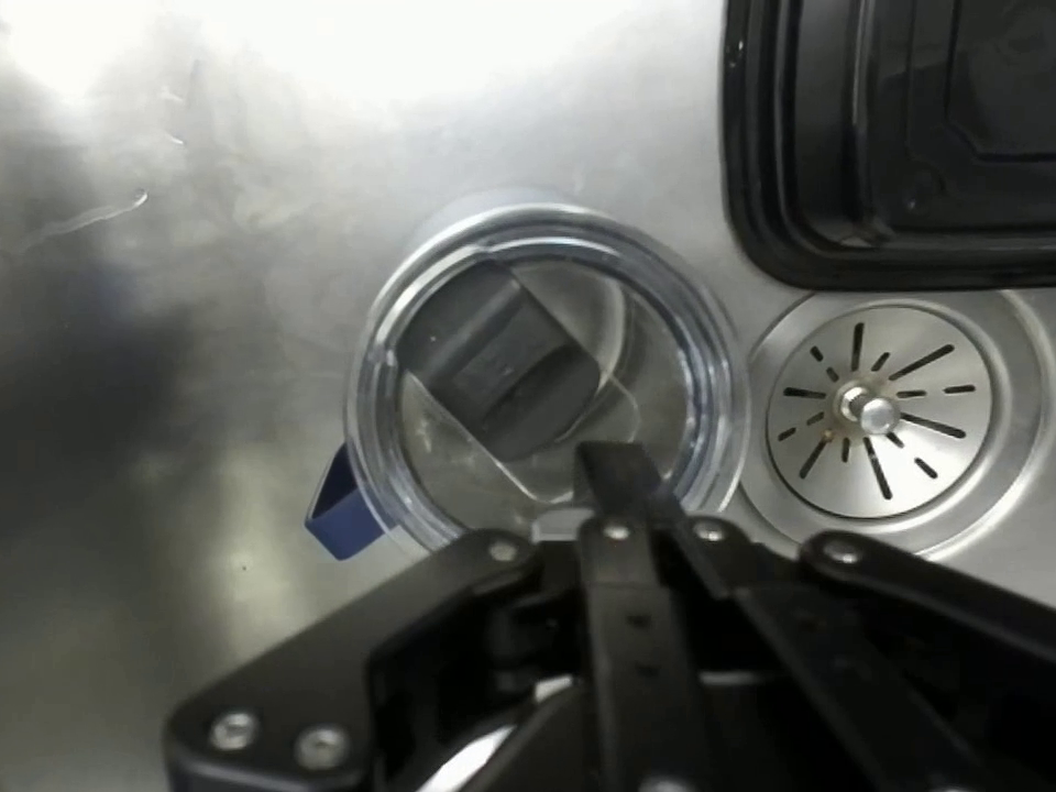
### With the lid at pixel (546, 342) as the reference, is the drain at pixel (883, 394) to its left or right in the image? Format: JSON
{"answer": "right"}

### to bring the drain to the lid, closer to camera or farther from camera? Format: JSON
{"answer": "closer"}

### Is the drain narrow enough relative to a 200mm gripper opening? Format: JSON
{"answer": true}

